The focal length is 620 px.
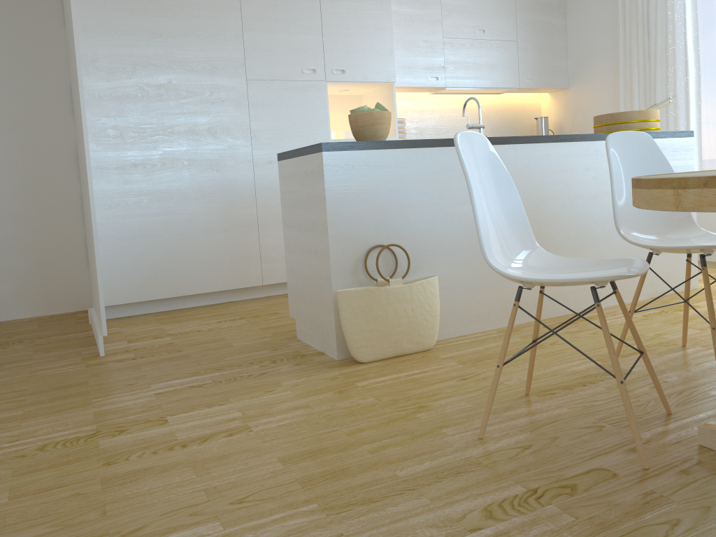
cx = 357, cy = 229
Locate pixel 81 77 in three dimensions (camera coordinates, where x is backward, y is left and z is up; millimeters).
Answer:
(-2993, 1337, 733)

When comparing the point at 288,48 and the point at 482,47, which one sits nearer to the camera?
the point at 288,48

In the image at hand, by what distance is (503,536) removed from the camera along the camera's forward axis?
129 cm

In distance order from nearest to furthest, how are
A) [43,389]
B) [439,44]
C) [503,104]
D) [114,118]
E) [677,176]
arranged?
[677,176]
[43,389]
[114,118]
[439,44]
[503,104]

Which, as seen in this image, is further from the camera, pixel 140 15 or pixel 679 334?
pixel 140 15

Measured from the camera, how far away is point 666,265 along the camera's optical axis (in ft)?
11.9

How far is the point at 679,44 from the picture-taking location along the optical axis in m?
4.75

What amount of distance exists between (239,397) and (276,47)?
2.85m

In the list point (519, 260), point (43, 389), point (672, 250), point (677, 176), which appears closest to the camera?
point (677, 176)

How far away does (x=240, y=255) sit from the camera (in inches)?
171

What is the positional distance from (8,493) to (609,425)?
1686 millimetres

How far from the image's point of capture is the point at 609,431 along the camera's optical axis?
1779 mm

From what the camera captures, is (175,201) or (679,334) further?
(175,201)

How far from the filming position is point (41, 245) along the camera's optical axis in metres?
4.34

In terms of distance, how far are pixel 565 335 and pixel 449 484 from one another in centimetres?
153

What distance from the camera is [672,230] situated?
245cm

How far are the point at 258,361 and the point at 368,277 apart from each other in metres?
0.62

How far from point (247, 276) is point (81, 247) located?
1.23 metres

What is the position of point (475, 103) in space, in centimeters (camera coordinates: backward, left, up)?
(-589, -111, 120)

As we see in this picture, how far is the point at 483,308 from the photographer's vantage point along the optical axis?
3.05 m

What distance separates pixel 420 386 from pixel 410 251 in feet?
2.43

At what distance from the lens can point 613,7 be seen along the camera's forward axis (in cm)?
535

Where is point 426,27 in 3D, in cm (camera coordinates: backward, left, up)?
(-518, -58, 169)
